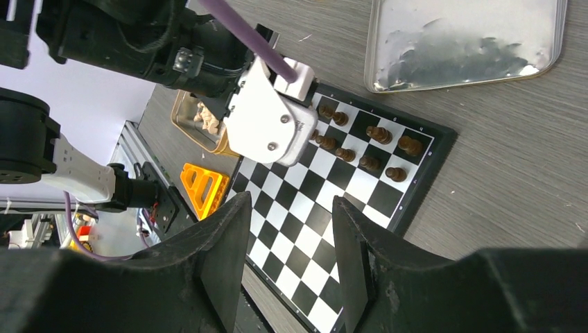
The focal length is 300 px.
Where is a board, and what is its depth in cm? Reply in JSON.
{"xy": [290, 249], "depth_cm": 39.9}
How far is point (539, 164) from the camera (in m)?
0.26
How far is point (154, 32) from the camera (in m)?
0.18
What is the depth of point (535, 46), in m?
0.27
